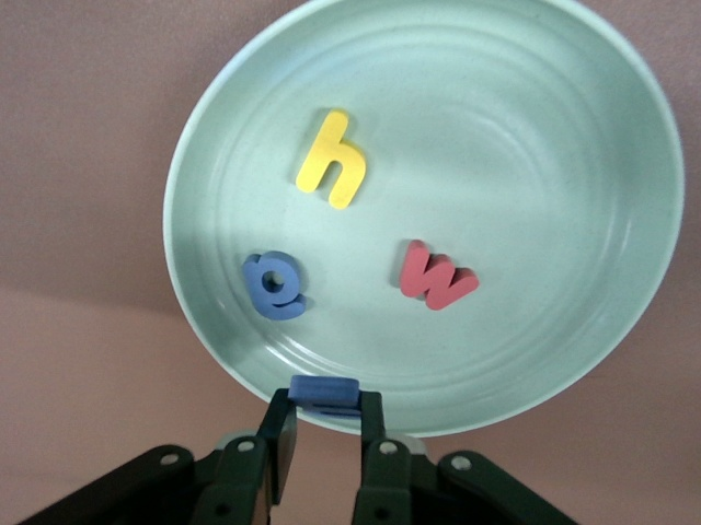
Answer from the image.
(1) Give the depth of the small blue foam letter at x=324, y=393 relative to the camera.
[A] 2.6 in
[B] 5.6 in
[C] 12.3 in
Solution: [B] 5.6 in
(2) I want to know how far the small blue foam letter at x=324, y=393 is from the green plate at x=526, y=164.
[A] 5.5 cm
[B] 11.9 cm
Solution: [B] 11.9 cm
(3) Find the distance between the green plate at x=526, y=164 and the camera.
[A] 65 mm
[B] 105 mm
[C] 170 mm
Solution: [C] 170 mm
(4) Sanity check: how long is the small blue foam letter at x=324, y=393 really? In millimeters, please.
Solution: 24 mm
